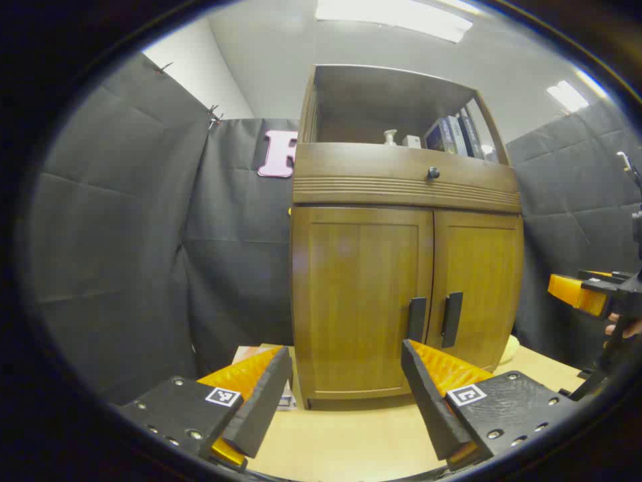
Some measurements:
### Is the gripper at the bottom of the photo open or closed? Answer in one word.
Open

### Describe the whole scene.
A brown wooden cabinet with two doors, a drawer and an open top shelf stands on a pale surface, with dark cloth hung around it. Some books and small items sit on the top shelf, and a pink letter hangs on the cloth to the left. A black and orange gripper is in the foreground, and a similar one is visible at the right edge.

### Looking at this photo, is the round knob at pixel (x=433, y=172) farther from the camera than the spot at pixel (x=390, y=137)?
nope

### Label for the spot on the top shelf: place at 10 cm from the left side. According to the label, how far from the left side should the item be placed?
The label says it should go 10 cm from the left side.

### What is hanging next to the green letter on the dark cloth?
The letter is pink, not green.

